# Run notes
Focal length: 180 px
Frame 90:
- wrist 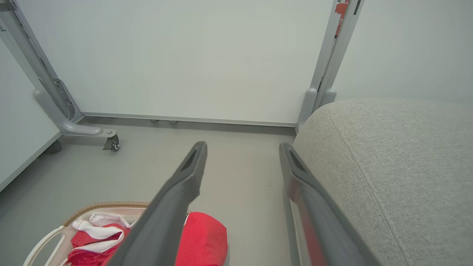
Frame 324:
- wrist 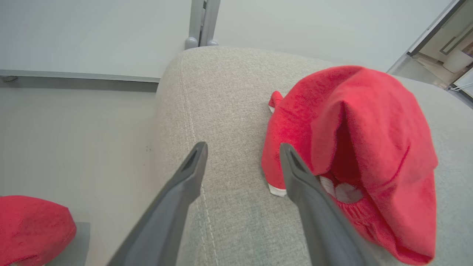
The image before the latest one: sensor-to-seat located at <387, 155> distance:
25 cm
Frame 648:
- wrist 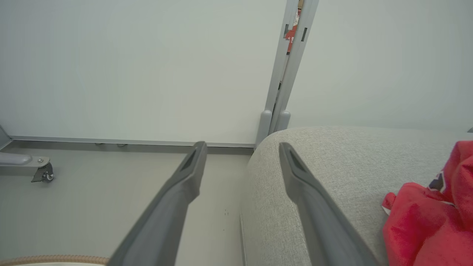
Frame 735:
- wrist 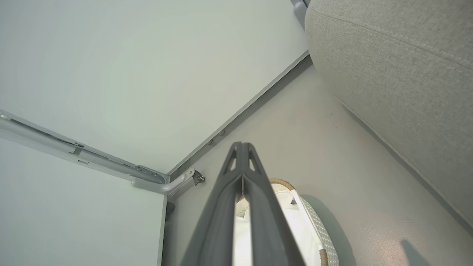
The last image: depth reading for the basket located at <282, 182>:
39 cm
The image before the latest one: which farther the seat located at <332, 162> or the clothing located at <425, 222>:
the seat
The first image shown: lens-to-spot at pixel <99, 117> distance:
86 cm
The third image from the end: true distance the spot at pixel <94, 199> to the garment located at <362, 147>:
53 cm
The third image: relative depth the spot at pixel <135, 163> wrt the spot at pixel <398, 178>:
43 cm
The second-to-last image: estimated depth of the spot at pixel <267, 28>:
49 cm
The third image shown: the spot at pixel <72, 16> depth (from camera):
43 cm
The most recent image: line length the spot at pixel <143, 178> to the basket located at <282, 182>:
75 cm
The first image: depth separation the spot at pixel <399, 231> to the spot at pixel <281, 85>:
45 cm
